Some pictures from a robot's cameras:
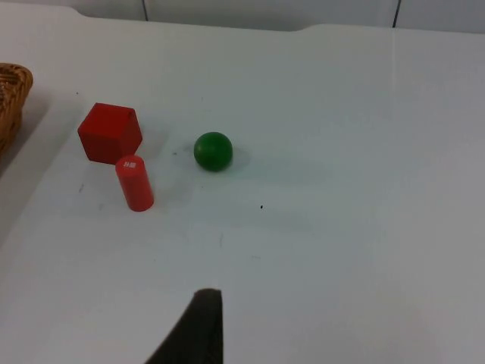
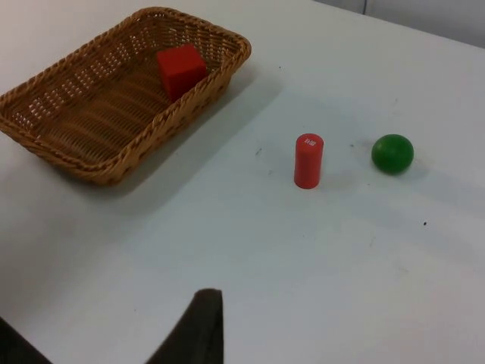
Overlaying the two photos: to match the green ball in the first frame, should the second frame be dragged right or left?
left
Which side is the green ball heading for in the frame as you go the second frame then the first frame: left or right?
left
